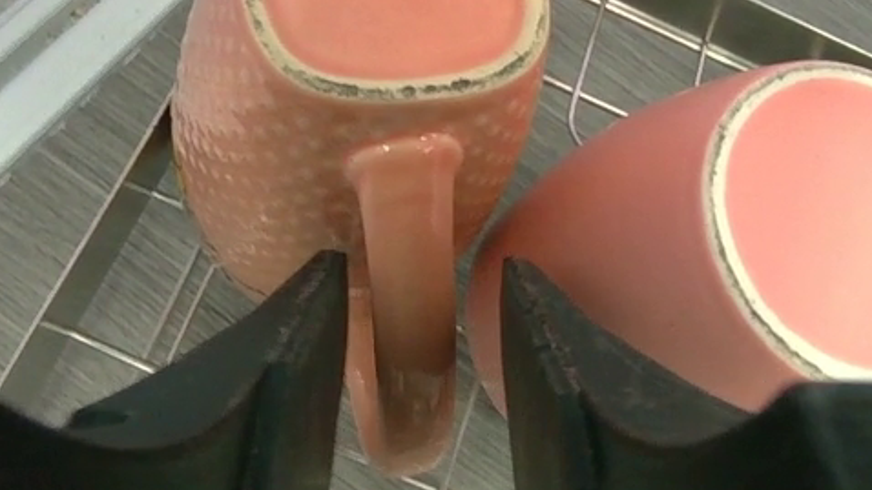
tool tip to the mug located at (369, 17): 2.0 inches.
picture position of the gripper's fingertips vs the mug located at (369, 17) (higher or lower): Lower.
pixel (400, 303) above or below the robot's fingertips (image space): Below.
